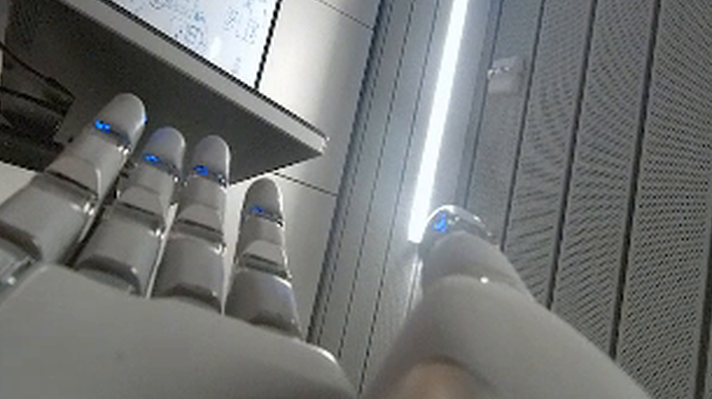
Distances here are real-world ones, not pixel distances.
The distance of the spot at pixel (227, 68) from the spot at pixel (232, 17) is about 0.19 m.
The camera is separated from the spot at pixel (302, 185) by 2.43 m.
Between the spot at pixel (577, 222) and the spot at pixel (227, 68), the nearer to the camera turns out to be the spot at pixel (577, 222).
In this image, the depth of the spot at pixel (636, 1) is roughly 1.59 m.
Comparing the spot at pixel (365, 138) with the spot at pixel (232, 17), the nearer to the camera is the spot at pixel (232, 17).
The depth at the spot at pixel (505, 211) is 1.78 m.
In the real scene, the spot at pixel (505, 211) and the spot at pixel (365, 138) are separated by 0.86 m, point to point.
